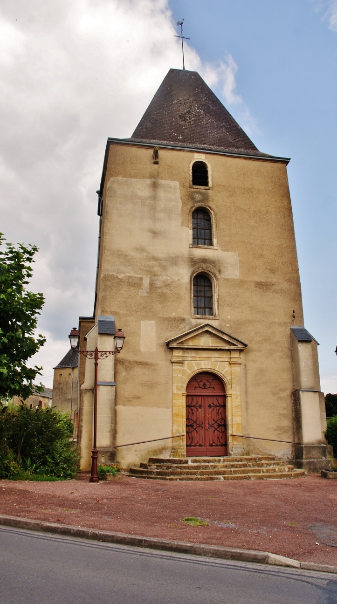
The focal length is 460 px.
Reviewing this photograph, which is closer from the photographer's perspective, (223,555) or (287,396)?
(223,555)

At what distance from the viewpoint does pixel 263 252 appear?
55.1ft

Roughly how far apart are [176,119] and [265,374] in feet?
36.1

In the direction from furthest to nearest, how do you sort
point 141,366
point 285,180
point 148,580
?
point 285,180, point 141,366, point 148,580

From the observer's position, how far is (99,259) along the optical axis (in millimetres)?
18418

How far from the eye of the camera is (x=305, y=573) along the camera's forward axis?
4.95 metres

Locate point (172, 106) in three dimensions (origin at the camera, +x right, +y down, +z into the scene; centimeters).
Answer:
(16, -837, 1967)

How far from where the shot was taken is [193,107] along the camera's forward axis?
65.5ft

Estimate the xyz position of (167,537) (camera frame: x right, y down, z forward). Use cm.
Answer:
(-1, 297, 580)

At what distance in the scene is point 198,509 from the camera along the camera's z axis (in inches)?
314

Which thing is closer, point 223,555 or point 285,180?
point 223,555

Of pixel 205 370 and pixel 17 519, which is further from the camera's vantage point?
pixel 205 370

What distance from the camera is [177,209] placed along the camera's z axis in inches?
657

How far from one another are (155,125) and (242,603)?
17504mm

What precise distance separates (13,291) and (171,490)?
6.13 metres

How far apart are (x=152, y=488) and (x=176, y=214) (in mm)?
9607

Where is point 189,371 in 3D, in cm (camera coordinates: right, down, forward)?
(67, 227, 1506)

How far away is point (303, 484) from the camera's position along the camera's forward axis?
38.6ft

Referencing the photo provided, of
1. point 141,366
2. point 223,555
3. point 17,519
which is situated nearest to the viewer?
point 223,555

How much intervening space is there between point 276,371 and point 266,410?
1345mm

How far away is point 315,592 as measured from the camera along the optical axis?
4354 millimetres

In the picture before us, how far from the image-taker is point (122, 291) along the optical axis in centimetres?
1526

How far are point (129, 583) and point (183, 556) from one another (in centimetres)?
119
